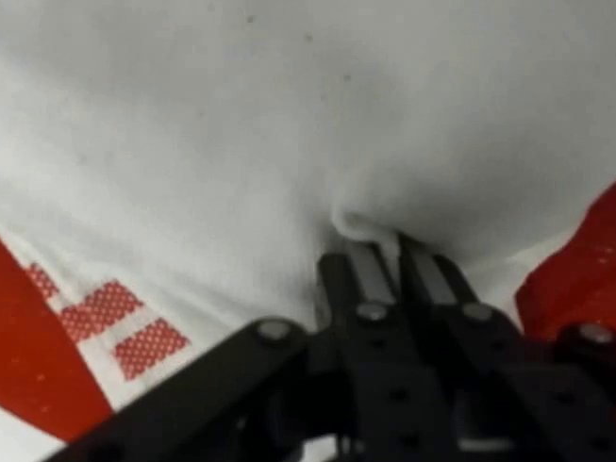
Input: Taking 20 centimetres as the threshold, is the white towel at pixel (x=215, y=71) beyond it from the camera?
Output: No
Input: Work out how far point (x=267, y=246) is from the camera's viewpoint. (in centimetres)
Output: 17.3 centimetres
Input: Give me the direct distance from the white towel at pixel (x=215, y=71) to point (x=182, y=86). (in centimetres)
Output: 0.9 centimetres
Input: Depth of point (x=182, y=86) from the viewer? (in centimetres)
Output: 16.5 centimetres
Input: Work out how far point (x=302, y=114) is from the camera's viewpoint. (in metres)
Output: 0.168 metres
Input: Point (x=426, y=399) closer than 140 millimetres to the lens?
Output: Yes
